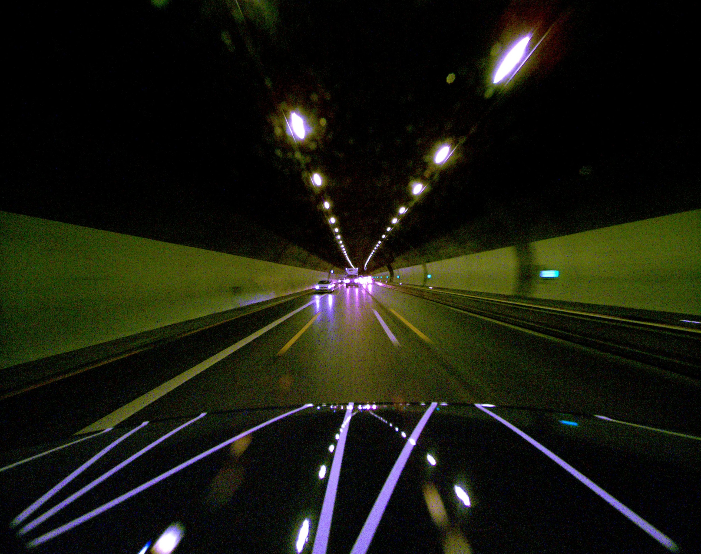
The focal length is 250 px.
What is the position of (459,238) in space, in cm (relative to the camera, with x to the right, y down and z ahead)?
(892, -344, 2048)

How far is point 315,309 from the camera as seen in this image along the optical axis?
524 inches

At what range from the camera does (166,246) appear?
8.74m

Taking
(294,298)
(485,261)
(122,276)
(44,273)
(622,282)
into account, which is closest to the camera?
(44,273)

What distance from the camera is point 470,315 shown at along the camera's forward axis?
9.74 meters

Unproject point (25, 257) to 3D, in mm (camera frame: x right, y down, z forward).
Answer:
(-6774, -466, 5111)

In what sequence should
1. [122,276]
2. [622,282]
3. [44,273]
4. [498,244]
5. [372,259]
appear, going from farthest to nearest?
[372,259]
[498,244]
[622,282]
[122,276]
[44,273]

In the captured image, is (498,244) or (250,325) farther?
(498,244)

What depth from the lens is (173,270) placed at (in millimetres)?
9334

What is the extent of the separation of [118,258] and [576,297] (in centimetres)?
1713

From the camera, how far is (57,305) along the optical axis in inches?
224

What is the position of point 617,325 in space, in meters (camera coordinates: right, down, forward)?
(8.04, 1.37, 7.45)

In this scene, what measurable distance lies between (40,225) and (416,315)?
11093 mm

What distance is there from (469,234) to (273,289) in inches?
636

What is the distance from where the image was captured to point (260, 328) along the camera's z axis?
28.3ft

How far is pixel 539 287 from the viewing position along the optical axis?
43.1 feet

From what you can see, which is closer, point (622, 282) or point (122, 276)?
point (122, 276)

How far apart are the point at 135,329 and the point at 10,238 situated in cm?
354

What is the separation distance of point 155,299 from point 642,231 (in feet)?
54.9

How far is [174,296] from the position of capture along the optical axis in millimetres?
9393

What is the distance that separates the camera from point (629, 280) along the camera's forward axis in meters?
8.90

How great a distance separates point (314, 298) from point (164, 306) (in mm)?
12126

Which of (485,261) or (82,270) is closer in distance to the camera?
(82,270)
